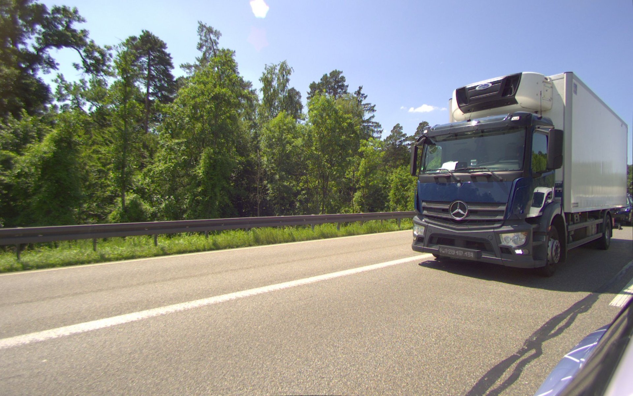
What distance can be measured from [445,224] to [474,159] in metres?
1.33

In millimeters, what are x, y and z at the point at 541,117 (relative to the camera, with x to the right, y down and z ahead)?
(4170, -1340, 5957)

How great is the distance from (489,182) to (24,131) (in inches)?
860

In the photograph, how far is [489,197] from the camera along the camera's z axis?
19.3 feet

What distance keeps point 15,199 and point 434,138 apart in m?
22.0

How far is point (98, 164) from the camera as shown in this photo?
3345 centimetres

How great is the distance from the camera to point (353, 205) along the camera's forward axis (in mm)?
28995

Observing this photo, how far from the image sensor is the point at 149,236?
30.5ft

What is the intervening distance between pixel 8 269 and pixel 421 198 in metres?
8.26

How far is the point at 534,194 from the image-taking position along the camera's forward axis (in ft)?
18.8

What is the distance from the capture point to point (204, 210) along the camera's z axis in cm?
1911

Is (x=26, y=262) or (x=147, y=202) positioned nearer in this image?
(x=26, y=262)

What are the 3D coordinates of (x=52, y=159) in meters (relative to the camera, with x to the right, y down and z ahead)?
(-12.51, -1.62, 15.74)

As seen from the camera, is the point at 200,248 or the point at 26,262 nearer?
the point at 26,262

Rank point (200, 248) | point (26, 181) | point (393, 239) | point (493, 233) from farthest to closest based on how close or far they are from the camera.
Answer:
point (26, 181), point (393, 239), point (200, 248), point (493, 233)

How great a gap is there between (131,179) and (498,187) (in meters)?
17.3

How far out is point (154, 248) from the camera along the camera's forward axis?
27.1ft

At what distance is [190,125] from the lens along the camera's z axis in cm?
2315

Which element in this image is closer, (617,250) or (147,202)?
(617,250)

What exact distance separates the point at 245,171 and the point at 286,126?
669cm

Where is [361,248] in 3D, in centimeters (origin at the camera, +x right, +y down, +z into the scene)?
(136, 145, 907)

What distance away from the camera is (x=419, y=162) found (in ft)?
24.9

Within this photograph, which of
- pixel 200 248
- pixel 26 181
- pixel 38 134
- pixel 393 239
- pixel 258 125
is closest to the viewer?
pixel 200 248
